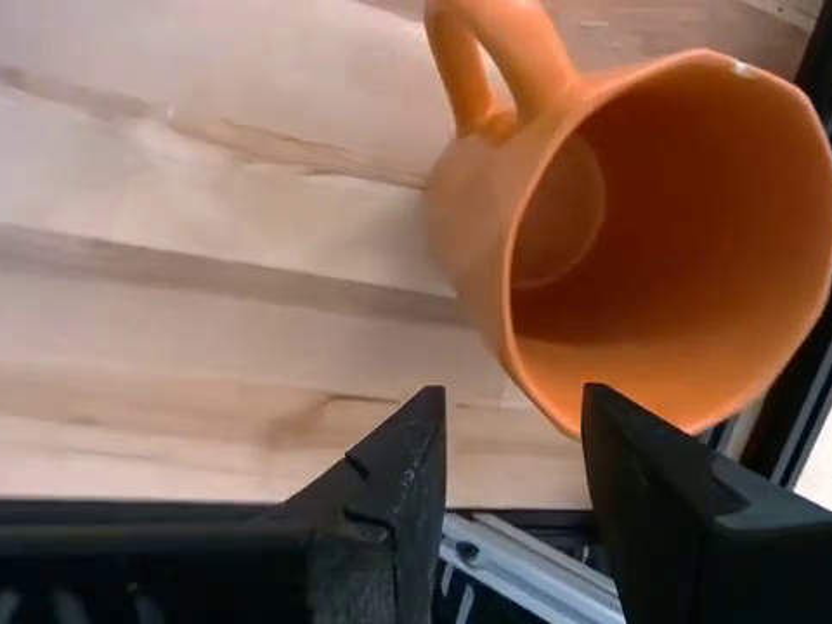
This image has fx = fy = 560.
The orange mug at (645,226) closer than 4.7 centimeters to the fingertips? Answer yes or no.
No.

